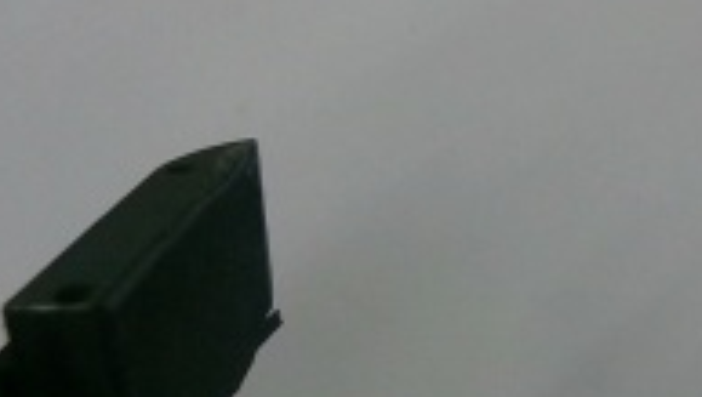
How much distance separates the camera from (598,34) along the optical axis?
0.844ft

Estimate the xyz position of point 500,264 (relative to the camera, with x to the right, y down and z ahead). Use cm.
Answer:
(4.1, 1.8, 21.4)

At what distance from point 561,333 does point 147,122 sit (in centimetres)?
15.7

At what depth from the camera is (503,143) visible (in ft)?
0.782

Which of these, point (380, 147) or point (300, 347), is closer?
point (300, 347)

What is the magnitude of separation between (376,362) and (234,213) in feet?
0.400

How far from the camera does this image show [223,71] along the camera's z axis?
286 millimetres

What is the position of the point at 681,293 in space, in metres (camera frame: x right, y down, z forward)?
(0.085, 0.025, 0.195)

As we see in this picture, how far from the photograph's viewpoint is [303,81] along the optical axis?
27.4cm

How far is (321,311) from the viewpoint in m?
0.218

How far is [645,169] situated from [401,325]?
0.083m

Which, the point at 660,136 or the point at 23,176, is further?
the point at 23,176

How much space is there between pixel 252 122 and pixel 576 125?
0.106m

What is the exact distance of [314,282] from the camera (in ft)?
0.736

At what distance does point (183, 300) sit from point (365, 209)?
0.155 metres

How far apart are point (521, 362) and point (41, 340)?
0.472 feet

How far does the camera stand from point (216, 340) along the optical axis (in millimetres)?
88

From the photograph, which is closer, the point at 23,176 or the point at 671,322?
the point at 671,322

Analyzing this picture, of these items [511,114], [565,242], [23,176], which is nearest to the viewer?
[565,242]

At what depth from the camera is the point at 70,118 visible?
0.288 metres

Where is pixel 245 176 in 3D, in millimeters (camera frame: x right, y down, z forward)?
(-12, -3, 95)

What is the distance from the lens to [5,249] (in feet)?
0.845

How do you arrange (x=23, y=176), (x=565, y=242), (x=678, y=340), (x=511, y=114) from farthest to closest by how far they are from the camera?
(x=23, y=176)
(x=511, y=114)
(x=565, y=242)
(x=678, y=340)
